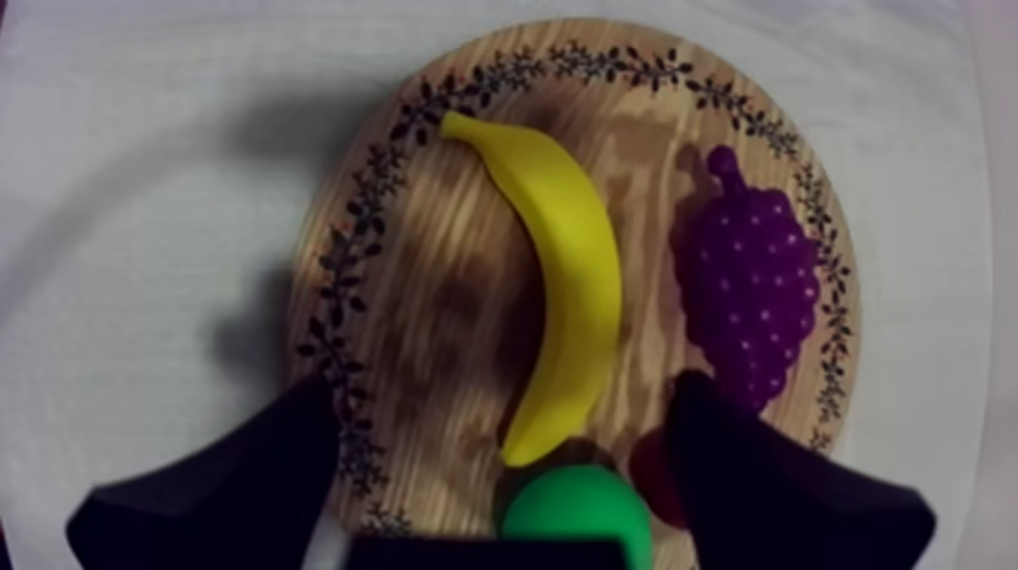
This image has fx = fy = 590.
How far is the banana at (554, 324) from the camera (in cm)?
24.0
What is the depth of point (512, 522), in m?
0.229
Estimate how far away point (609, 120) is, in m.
0.265
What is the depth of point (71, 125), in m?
0.193
